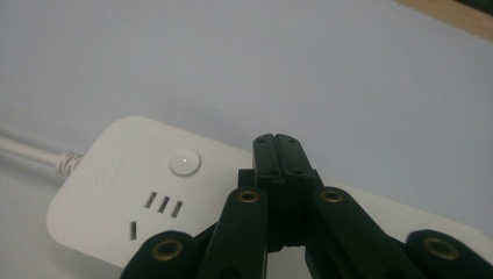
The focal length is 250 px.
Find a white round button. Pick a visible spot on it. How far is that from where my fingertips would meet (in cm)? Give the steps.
Where the fingertips would meet: at (266, 154), depth ≈ 11.2 cm
White round button: at (185, 162), depth ≈ 12.1 cm
Forward = object depth − fingertip depth = 12.1 − 11.2 = 0.9 cm
Right of the fingertips ≈ -3.8 cm
Down from the fingertips ≈ 0.4 cm
Straight-line distance = √(forward² + right² + down²) = √(0.9² + (-3.8)² + 0.4²) = 3.9 cm
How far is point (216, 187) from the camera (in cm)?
11.8
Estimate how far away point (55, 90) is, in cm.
17.1
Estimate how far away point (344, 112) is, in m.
0.188
